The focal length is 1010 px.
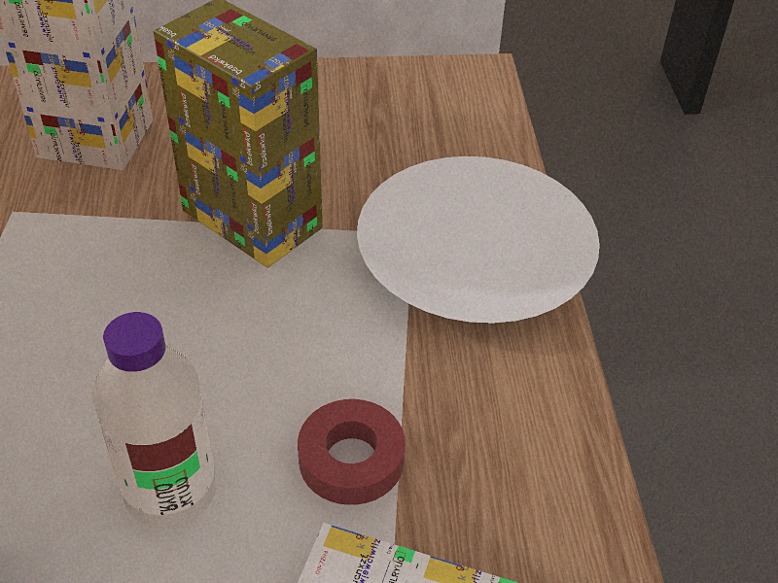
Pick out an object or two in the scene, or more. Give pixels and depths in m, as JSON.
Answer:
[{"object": "bottle", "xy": [154, 424], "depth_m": 0.536}, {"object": "plate", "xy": [477, 239], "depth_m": 0.783}]

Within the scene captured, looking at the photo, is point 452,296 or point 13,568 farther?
point 452,296

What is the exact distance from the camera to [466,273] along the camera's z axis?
0.757 metres

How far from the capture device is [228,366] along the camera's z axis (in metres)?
0.695

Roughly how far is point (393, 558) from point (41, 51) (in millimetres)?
464

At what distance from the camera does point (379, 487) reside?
2.027 feet

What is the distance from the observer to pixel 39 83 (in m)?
0.785

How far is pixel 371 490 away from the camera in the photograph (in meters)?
0.616

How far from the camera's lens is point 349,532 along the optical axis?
1.919 ft

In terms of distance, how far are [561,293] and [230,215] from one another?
0.818 ft

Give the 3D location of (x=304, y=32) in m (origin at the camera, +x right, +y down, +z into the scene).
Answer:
(-0.087, -0.269, 1.052)

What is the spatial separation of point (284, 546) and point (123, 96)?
1.315 feet

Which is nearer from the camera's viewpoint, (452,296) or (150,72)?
(452,296)

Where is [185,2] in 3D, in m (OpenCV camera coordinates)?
(-0.204, -0.290, 1.016)

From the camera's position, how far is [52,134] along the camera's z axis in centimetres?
82.2

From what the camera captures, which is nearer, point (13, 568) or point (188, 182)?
point (13, 568)

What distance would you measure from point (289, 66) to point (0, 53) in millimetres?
516

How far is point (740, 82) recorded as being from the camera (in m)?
2.130
